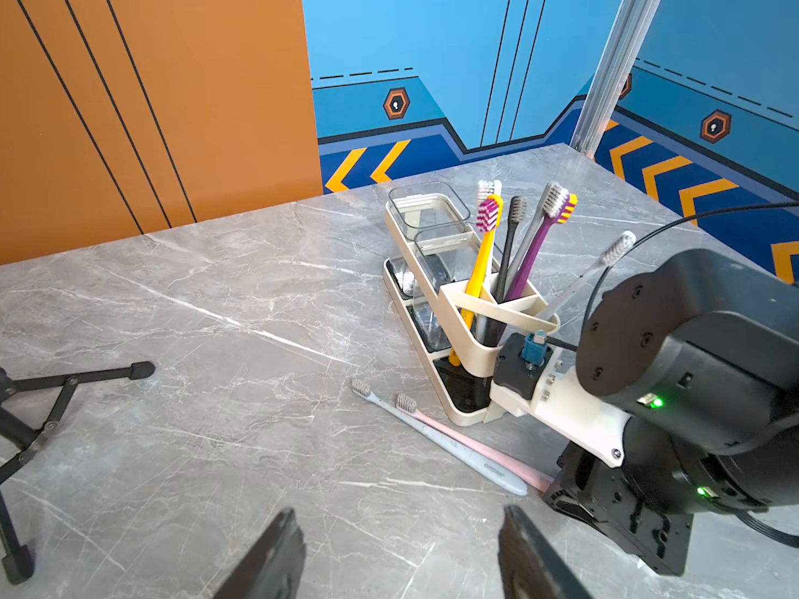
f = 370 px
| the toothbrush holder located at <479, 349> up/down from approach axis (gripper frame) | down: 61 mm |
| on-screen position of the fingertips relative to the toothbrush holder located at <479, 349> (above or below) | below |
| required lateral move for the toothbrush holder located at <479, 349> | right |
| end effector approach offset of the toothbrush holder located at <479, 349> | 183 mm |
